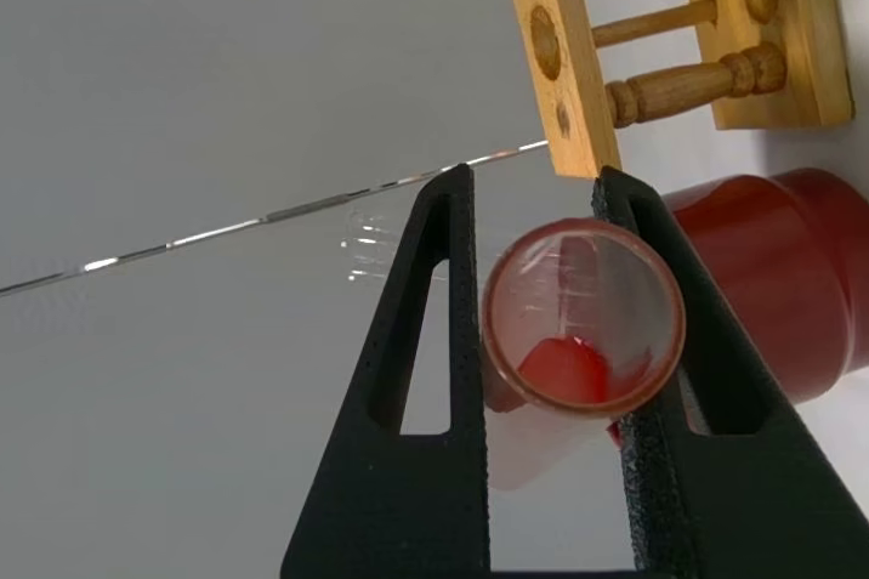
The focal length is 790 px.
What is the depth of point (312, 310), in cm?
43.8
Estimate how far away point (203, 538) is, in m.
0.44
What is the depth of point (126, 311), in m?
0.42
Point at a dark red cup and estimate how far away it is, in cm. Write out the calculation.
Position in the image: (787, 231)
Endpoints: (752, 176), (867, 365)
Apparent size = √((867 − 752)² + (365 − 176)²) = 221 px
Physical size ≈ 6.9 cm
Distance = focal length × physical size / apparent size = 790 × 6.9 / 221 = 24.7 cm
